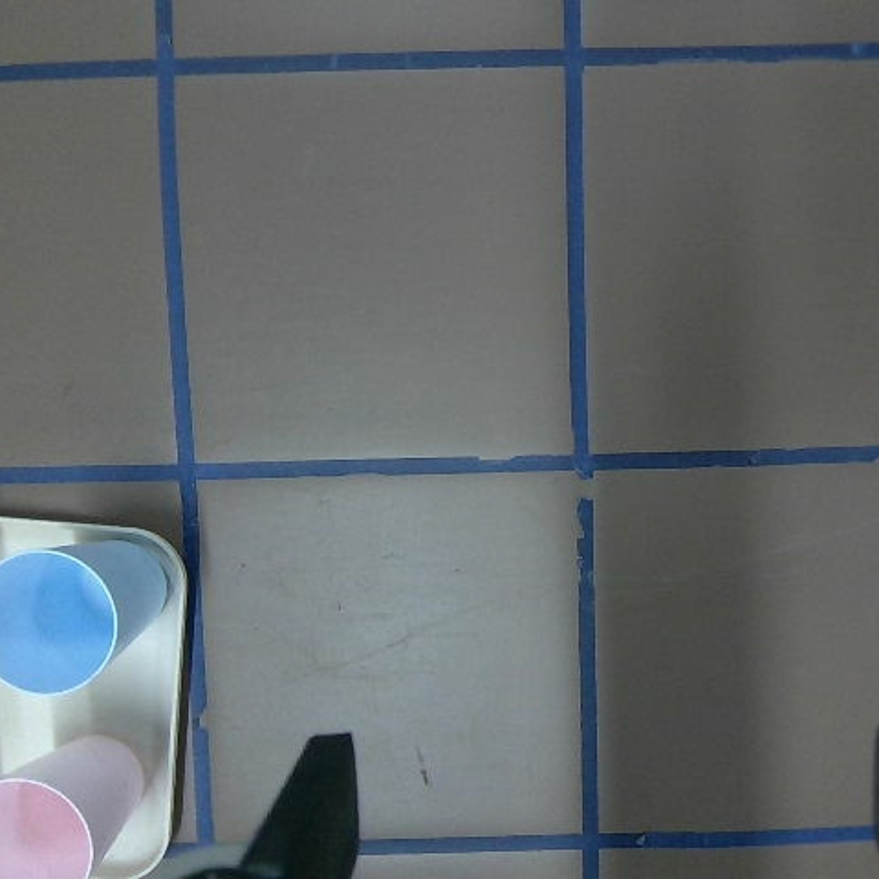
Q: Is the cup at x=57, y=612 left or right of the robot hand?
A: left
Q: How far forward of the tool tip is the cup at x=57, y=612, along the tool axis (inches)?
A: roughly 12.5 inches
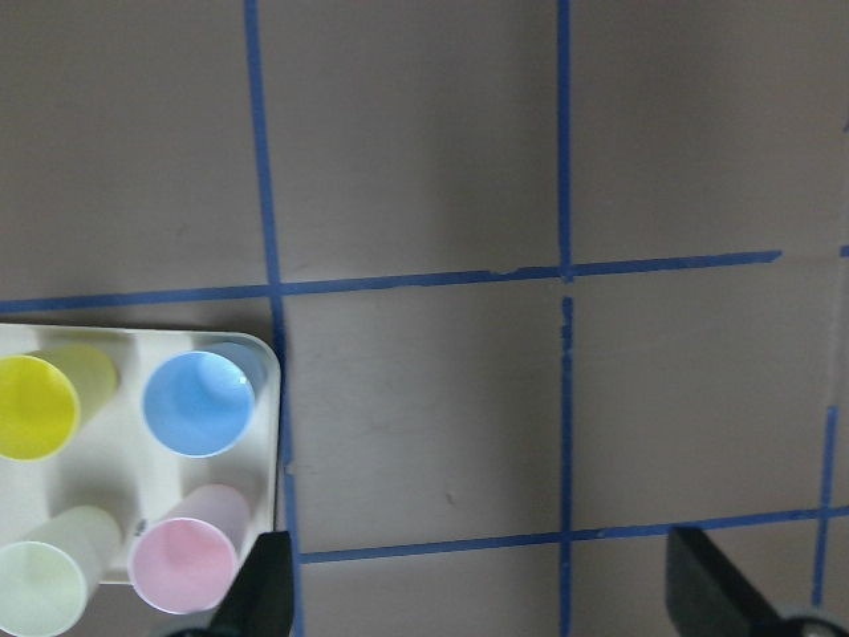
Q: Is the cup at x=43, y=424 left or right of the robot hand?
A: left
Q: How far forward of the tool tip is the cup at x=43, y=424, along the tool axis (inches)?
A: roughly 11.5 inches
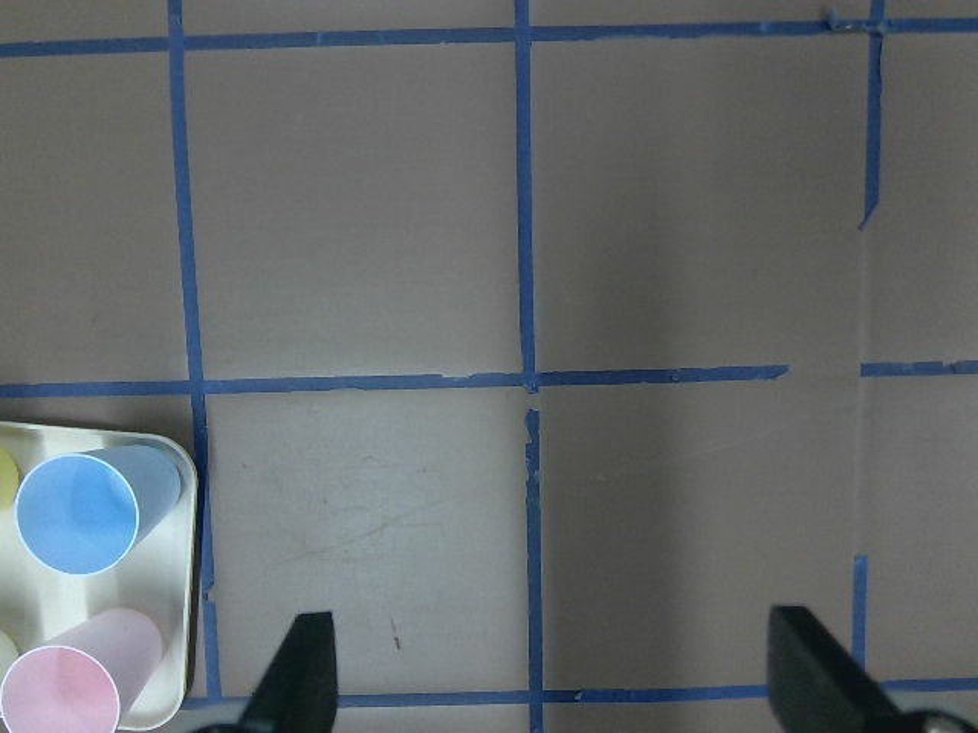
Q: Is the cup at x=89, y=504 left or right of the robot hand?
A: left
Q: How far forward of the tool tip is the cup at x=89, y=504, along the tool axis (inches)?
A: roughly 12.4 inches
